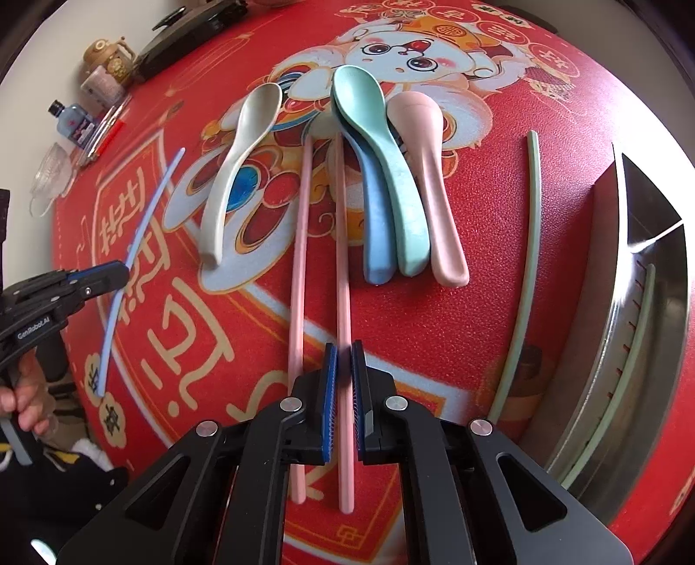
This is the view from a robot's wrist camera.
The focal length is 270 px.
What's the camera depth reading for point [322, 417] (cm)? About 7 centimetres
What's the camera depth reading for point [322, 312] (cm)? About 14 centimetres
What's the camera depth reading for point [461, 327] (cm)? About 12 centimetres
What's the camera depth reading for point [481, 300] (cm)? About 12 centimetres
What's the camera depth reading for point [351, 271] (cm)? About 14 centimetres
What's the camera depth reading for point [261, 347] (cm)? About 14 centimetres
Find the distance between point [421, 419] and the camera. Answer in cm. About 7 centimetres
